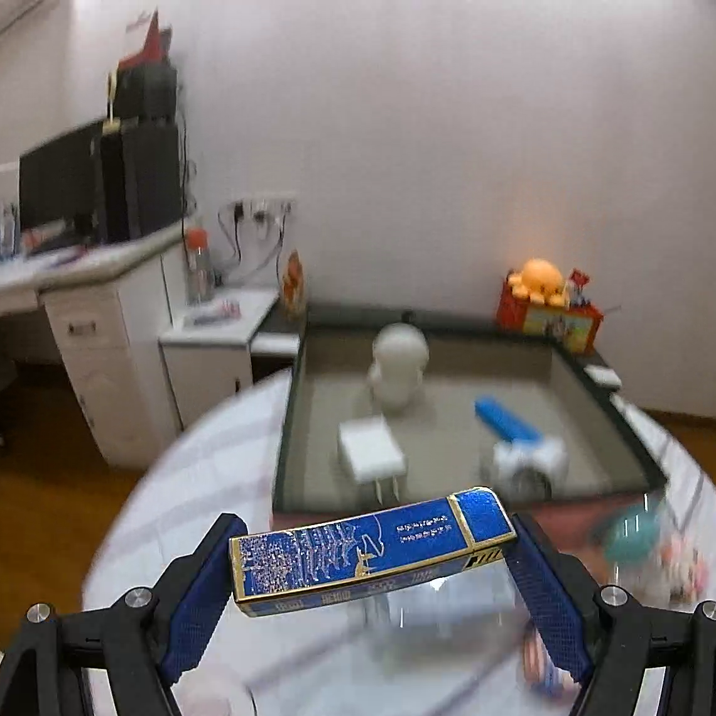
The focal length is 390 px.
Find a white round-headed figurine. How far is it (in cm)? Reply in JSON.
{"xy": [400, 350], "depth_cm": 33.2}
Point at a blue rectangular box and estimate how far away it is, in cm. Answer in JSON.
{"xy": [316, 565], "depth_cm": 9.1}
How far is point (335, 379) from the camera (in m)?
0.390
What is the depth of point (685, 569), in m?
0.195
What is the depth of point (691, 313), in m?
1.256
